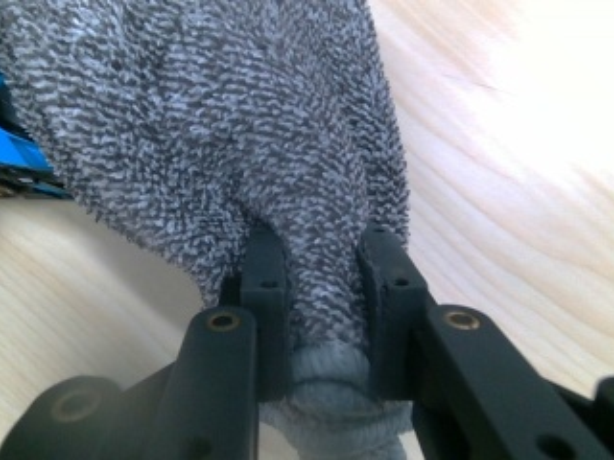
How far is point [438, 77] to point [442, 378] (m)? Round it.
0.16 m
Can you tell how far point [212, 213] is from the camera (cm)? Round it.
9 cm
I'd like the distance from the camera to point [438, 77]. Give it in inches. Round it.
7 in
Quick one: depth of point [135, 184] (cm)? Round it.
9 cm
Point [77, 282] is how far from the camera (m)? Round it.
0.14 m
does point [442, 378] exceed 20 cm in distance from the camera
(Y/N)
N
